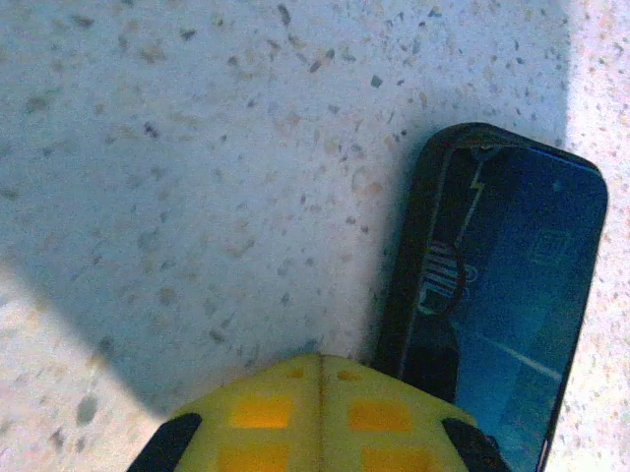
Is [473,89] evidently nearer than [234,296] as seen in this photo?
No

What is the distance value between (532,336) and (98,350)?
0.117m

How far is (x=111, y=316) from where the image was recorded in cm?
7.1

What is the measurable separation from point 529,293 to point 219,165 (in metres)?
0.097

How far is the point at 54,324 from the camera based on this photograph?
0.220ft

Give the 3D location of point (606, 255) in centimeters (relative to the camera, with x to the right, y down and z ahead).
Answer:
(11.5, 0.8, 14.9)

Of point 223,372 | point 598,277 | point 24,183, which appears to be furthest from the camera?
point 598,277

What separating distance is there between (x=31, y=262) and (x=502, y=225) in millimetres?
113

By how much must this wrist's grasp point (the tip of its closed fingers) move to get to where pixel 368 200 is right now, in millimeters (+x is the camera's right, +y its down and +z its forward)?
(12, -43, 1)

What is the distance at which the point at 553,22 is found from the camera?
11.6 cm

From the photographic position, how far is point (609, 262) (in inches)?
5.93

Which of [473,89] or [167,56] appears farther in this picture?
[473,89]

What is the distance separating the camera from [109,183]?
0.068m

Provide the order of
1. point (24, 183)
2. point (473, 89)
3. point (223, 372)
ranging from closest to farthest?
1. point (24, 183)
2. point (223, 372)
3. point (473, 89)

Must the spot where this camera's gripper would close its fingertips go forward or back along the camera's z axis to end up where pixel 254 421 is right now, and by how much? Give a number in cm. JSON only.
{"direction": "back", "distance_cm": 2.0}

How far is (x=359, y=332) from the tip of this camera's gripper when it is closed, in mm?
15

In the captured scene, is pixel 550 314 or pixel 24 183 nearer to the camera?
pixel 24 183

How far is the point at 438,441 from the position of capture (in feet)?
0.188

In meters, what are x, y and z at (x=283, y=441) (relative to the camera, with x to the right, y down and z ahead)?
(-0.005, 0.031, 0.058)

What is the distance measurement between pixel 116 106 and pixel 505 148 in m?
0.096

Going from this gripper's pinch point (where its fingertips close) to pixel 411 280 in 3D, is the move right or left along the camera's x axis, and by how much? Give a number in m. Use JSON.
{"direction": "right", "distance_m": 0.022}

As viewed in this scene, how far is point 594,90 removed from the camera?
130mm

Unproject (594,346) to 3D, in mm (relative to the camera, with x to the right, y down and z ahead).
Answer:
(114, 45, 154)

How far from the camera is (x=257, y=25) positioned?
0.076m

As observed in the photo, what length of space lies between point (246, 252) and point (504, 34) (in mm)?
94

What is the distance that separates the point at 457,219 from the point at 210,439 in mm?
81

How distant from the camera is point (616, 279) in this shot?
155mm
